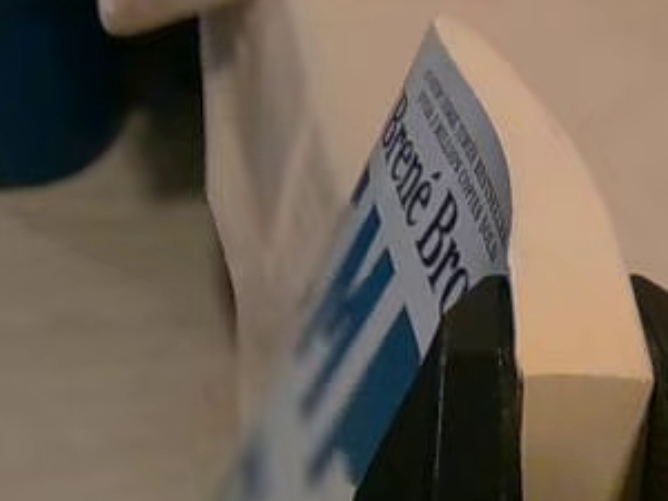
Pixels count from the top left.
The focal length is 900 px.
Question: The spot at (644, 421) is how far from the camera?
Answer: About 0.079m.

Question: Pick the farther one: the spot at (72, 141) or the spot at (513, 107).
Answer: The spot at (72, 141).

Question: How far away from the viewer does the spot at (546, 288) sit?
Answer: About 0.088m.

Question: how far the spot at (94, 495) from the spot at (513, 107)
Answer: About 0.790m.

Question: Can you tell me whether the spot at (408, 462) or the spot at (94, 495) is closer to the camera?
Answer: The spot at (408, 462).

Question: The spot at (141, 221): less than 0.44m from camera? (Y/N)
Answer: N.

